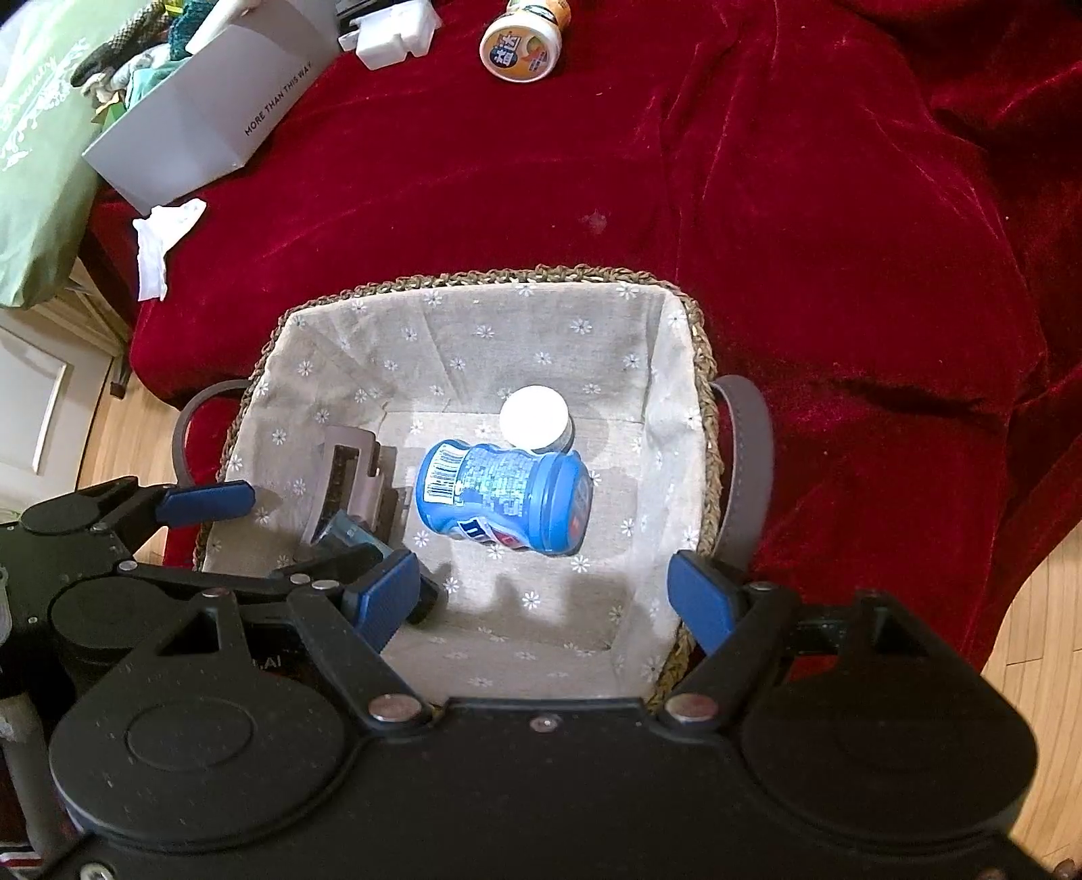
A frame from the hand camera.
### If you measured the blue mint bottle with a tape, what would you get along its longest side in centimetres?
8.7 centimeters

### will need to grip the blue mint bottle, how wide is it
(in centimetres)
4.8 centimeters

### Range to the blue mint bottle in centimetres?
23.1 centimeters

